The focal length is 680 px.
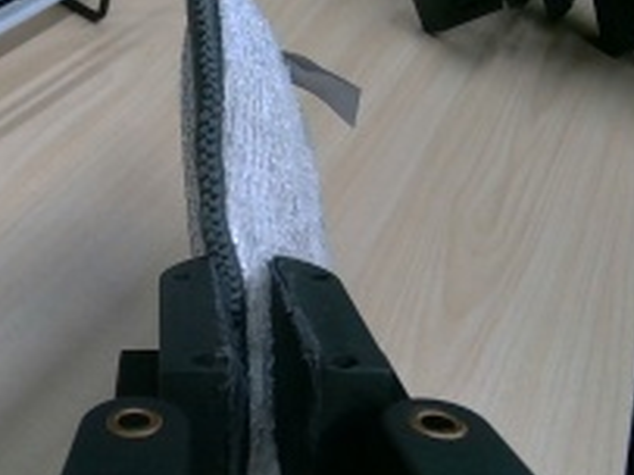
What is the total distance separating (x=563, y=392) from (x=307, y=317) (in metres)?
0.19

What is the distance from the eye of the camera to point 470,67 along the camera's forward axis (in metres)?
0.38

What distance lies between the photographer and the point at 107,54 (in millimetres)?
280

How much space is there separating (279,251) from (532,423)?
0.15 metres

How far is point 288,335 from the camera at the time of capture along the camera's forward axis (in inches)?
3.57

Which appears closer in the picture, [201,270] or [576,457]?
[201,270]

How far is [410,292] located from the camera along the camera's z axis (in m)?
0.26

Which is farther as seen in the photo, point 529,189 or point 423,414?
point 529,189

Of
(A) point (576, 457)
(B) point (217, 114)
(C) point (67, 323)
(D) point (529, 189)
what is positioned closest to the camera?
(B) point (217, 114)

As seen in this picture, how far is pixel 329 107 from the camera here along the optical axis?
12.26 inches

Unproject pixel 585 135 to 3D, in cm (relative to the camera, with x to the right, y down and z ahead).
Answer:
(13.2, -5.1, 37.7)

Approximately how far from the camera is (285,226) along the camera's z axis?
0.13 metres

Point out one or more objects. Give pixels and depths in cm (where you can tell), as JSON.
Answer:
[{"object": "small grey tag", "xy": [326, 85]}, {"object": "grey padded insole", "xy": [257, 142], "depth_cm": 13.0}]

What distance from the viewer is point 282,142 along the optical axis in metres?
0.14

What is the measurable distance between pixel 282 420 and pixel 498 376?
172mm

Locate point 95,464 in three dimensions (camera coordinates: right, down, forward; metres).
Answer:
(-0.021, 0.022, 0.061)

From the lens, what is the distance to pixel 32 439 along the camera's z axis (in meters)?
0.17

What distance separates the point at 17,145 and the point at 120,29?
90 millimetres
